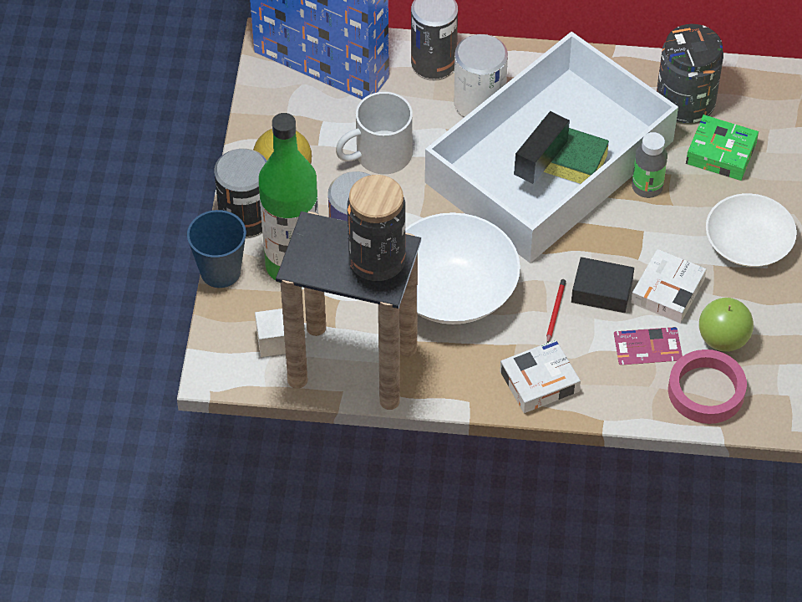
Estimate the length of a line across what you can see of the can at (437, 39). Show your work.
Actual span ≈ 6.4 cm
Opposite edges: (411, 39), (456, 39)
Span in pixels = 456 − 411 = 45 px
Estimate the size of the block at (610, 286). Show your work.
Actual span ≈ 7.5 cm
Opposite edges: (575, 279), (630, 290)
Span in pixels = √((630 − 575)² + (290 − 279)²) = 56 px
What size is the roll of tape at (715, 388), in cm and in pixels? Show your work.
Actual span ≈ 9.9 cm
Opposite edges: (669, 379), (744, 394)
Span in pixels = √((744 − 669)² + (394 − 379)²) = 76 px
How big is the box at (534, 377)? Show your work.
Actual span ≈ 8.6 cm
Opposite edges: (509, 387), (569, 364)
Span in pixels = √((569 − 509)² + (387 − 364)²) = 64 px
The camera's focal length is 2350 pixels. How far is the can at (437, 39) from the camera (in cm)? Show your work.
Depth = focal length × actual span ÷ span in pixels = 2350 × 6.4 ÷ 45 = 334.2 cm
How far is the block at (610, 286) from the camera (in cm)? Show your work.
Depth = focal length × actual span ÷ span in pixels = 2350 × 7.5 ÷ 56 = 314.7 cm
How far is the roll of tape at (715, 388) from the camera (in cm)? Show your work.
Depth = focal length × actual span ÷ span in pixels = 2350 × 9.9 ÷ 76 = 306.1 cm
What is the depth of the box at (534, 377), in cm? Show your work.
Depth = focal length × actual span ÷ span in pixels = 2350 × 8.6 ÷ 64 = 315.8 cm
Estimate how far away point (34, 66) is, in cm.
430.2
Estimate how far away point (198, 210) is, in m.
4.11
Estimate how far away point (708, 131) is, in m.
3.31
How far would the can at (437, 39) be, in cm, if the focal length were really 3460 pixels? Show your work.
Depth = focal length × actual span ÷ span in pixels = 3460 × 6.4 ÷ 45 = 492.1 cm
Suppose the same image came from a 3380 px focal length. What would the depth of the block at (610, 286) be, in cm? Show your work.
Depth = focal length × actual span ÷ span in pixels = 3380 × 7.5 ÷ 56 = 452.7 cm
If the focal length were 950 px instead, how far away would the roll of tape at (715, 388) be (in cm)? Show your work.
Depth = focal length × actual span ÷ span in pixels = 950 × 9.9 ÷ 76 = 123.8 cm
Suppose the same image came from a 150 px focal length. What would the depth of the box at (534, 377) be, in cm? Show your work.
Depth = focal length × actual span ÷ span in pixels = 150 × 8.6 ÷ 64 = 20.2 cm
